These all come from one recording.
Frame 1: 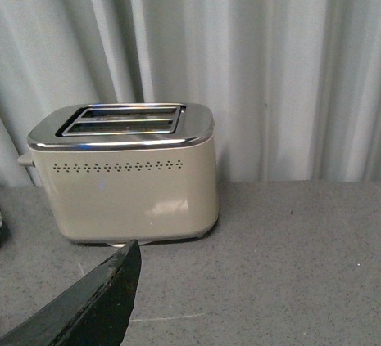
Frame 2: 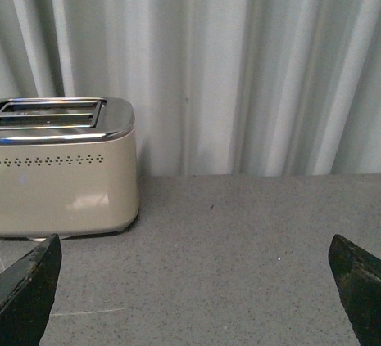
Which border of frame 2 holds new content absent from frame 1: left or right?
right

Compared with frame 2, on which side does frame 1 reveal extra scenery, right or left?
left

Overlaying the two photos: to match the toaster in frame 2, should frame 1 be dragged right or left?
left

